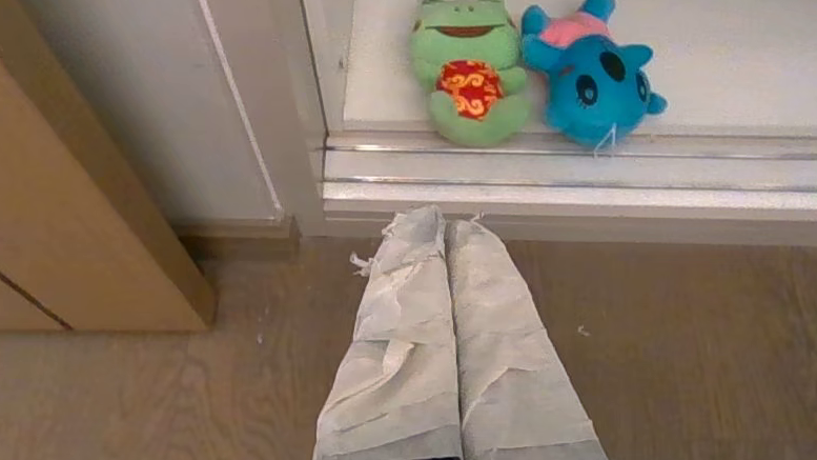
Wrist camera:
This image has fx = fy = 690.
From the image, the width of the green frog plush is estimated at 11.1 centimetres.
The actual length of the green frog plush is close to 16.5 centimetres.
Seen from the camera, the green frog plush lies at a depth of 73.6 centimetres.
distance from the green frog plush at 464,35 to the teal-blue plush toy at 605,98 is roughly 16.5 centimetres
